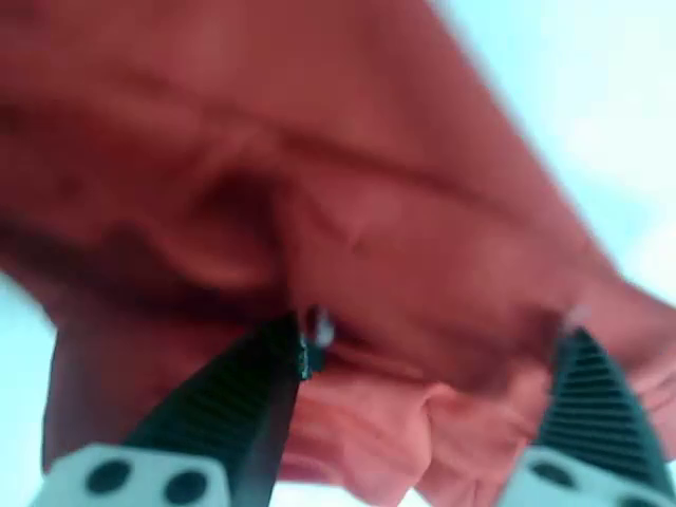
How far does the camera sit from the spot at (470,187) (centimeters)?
12.8 cm.
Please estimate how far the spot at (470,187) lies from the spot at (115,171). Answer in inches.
3.7 in.
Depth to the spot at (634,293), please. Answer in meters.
0.137 m.
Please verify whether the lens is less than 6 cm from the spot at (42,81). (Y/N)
N.
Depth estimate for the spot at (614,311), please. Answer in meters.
0.137 m.
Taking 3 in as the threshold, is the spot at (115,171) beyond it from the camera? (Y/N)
Y.
